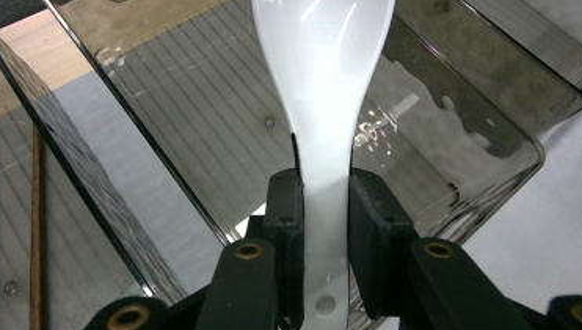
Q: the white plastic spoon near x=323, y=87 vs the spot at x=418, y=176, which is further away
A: The spot at x=418, y=176
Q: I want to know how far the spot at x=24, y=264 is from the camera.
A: 20.0 cm
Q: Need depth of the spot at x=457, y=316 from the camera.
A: 5.0 cm
